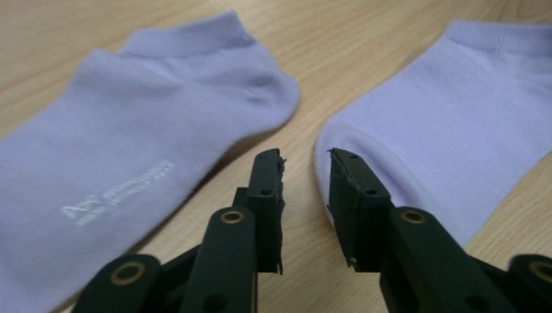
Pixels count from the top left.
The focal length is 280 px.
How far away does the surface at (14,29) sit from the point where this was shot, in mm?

155 mm

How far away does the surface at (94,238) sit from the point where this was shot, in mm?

109 mm

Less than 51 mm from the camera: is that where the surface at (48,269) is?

No

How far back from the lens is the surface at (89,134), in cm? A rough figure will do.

13 cm

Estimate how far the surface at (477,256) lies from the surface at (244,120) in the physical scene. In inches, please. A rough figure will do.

5 in

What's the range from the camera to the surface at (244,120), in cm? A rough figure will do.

14 cm

